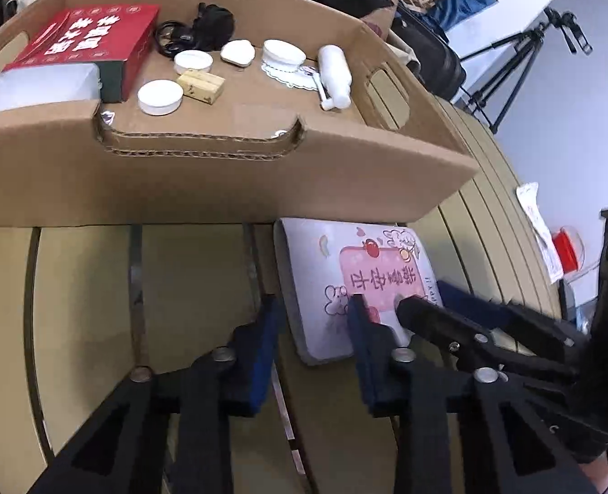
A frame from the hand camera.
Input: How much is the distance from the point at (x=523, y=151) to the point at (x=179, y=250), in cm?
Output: Around 231.5 cm.
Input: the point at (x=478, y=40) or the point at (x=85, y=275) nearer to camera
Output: The point at (x=85, y=275).
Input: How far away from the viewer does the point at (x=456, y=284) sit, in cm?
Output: Around 19.8 cm.
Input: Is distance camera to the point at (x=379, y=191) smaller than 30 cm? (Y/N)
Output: Y.
